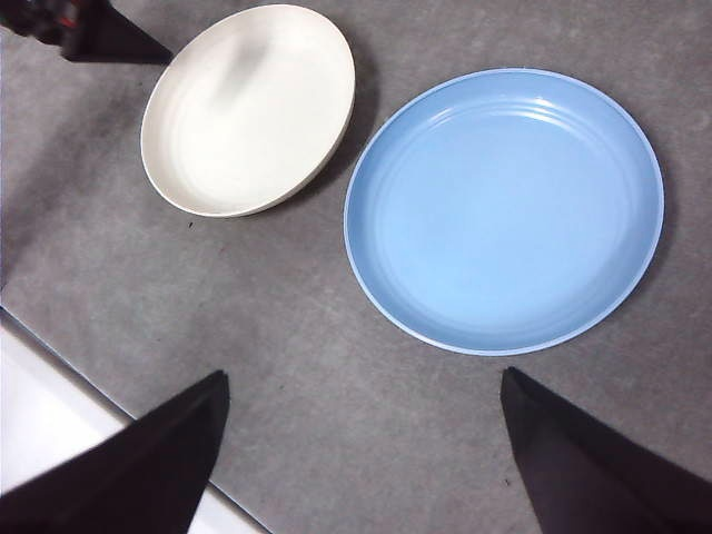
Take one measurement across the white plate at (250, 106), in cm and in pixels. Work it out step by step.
Physical span ~ 20.0 cm
Edges: (163, 198), (335, 26)
Span in pixels = sqrt((335 - 163)**2 + (198 - 26)**2) = 243 px
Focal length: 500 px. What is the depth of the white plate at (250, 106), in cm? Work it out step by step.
Depth = focal length * physical span / span in pixels = 500 * 20.0 / 243 = 41.2 cm
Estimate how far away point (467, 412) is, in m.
0.315
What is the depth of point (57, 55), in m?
0.568
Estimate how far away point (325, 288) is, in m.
0.373
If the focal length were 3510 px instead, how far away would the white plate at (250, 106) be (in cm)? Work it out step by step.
Depth = focal length * physical span / span in pixels = 3510 * 20.0 / 243 = 288.9 cm
